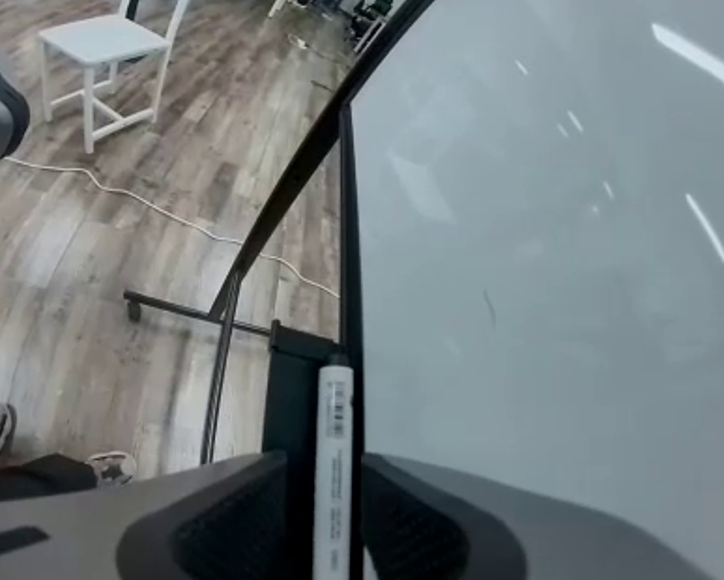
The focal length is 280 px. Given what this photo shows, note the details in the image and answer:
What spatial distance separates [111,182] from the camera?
0.834m

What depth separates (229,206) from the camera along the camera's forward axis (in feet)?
3.806

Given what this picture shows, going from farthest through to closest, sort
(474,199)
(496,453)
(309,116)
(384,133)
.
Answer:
1. (309,116)
2. (384,133)
3. (474,199)
4. (496,453)

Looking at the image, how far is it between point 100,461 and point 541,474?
958 mm

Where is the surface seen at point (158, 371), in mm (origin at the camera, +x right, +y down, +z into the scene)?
(-623, 245, 710)

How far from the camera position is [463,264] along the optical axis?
0.116m

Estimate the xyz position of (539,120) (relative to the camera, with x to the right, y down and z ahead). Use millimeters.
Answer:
(74, -70, 101)

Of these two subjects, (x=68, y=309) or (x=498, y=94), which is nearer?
(x=498, y=94)

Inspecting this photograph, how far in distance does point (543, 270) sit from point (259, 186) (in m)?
1.470

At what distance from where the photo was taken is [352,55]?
3.526m

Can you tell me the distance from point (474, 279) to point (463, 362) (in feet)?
0.105

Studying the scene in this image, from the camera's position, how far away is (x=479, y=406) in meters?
0.089

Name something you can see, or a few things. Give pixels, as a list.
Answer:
- black tray [289,371]
- whiteboard marker [333,420]

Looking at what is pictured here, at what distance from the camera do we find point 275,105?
180.9cm

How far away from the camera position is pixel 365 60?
28.3 cm

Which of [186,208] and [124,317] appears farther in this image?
[186,208]

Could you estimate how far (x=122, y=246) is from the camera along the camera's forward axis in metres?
0.781

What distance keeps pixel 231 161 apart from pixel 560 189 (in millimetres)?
1536
